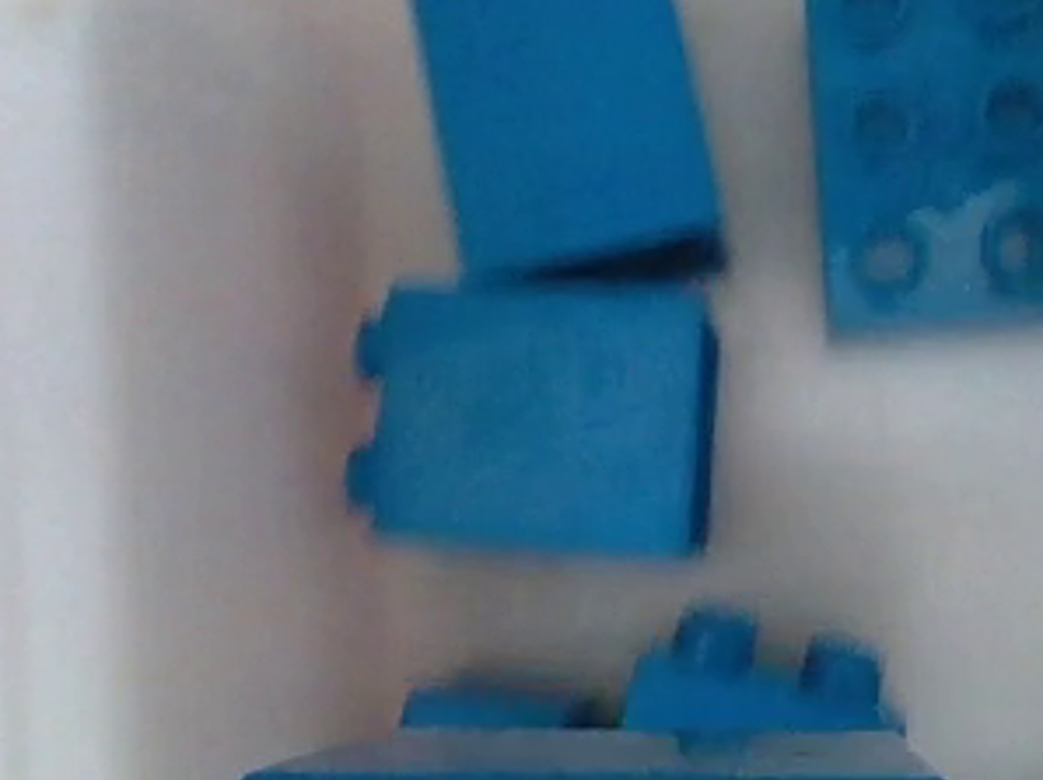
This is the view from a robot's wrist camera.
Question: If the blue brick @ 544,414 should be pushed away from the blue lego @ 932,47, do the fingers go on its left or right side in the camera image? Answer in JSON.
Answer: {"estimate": "right"}

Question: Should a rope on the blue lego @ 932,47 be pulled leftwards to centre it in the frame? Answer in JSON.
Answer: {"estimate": "yes"}

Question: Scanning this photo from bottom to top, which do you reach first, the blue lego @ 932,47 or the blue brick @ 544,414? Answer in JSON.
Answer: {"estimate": "the blue brick"}

